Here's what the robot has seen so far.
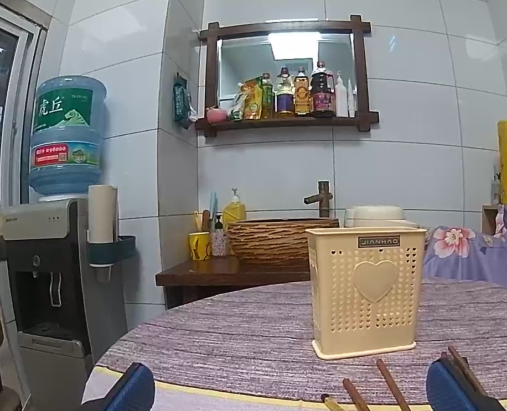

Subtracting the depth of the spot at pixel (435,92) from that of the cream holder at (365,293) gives -38.0 inches.
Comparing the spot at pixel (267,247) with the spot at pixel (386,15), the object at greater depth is the spot at pixel (386,15).
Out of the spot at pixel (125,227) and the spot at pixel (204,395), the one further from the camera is the spot at pixel (125,227).
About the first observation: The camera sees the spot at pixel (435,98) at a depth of 52.5 inches.
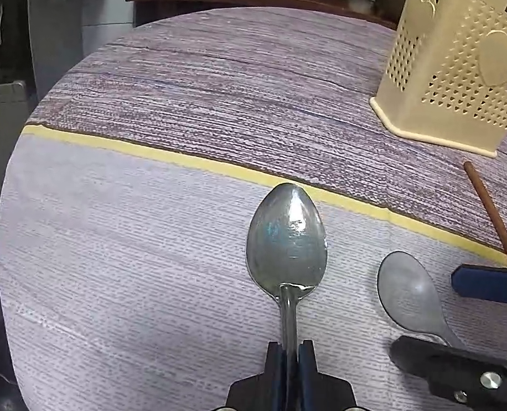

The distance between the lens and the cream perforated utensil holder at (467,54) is 7.8 inches.
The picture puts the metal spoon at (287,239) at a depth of 5.7 inches.
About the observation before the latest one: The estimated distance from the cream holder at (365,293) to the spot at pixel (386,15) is 60.0 inches.
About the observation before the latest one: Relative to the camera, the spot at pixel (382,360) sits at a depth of 13.3 inches.
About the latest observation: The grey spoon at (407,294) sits 5.5 inches from the camera.
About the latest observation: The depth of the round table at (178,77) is 10.8 inches.
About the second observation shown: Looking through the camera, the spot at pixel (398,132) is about 10.0 inches away.
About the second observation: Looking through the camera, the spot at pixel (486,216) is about 8.0 inches away.
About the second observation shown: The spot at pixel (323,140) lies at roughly 9.1 inches from the camera.
